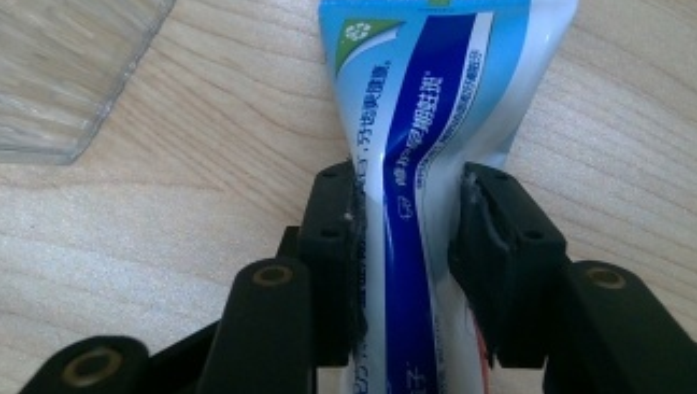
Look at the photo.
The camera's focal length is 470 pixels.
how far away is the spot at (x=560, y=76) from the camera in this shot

12.1 centimeters.

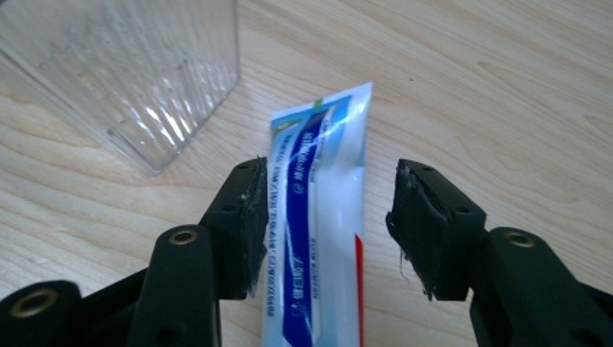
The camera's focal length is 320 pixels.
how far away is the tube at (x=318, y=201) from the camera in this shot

13.6 centimeters.

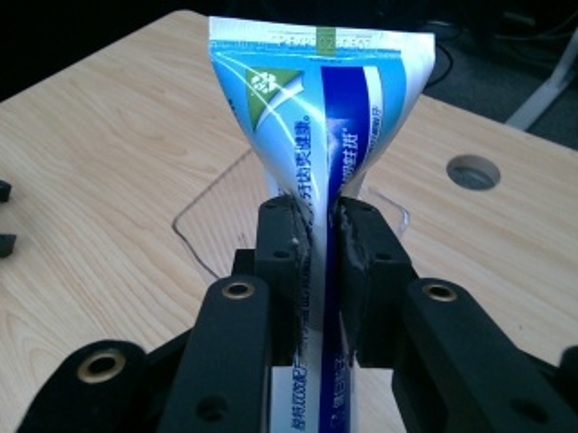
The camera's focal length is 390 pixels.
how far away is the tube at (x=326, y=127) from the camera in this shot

9.6 centimeters.

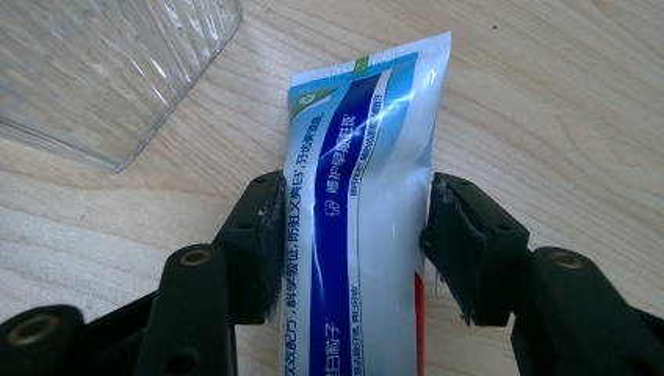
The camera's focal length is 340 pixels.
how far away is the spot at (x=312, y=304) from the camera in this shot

8.4 centimeters.

